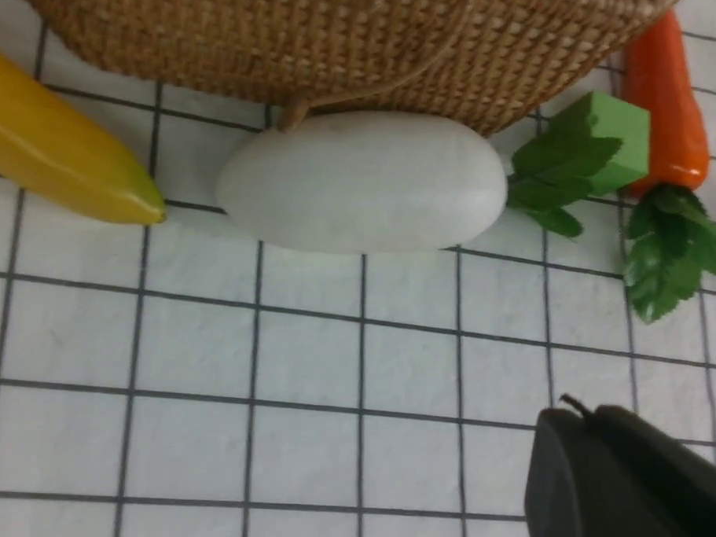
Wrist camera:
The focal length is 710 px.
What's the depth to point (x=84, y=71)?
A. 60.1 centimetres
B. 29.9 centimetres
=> B
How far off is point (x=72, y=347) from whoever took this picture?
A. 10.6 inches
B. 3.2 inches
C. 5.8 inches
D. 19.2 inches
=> A
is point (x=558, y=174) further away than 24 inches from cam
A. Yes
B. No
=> B
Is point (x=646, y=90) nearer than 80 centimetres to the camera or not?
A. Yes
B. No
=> A
